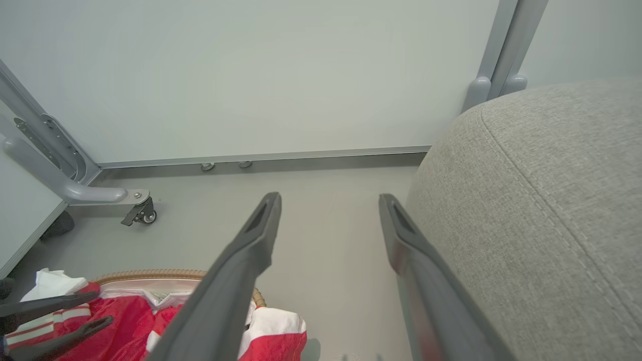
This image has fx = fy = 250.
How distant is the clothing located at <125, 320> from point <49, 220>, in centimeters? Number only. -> 41.9
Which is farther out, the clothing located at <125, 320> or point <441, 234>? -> clothing located at <125, 320>
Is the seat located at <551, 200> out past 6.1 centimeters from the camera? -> Yes
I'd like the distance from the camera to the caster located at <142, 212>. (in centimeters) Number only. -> 55.4
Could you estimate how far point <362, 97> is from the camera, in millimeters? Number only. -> 487
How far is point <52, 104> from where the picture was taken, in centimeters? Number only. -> 52.3
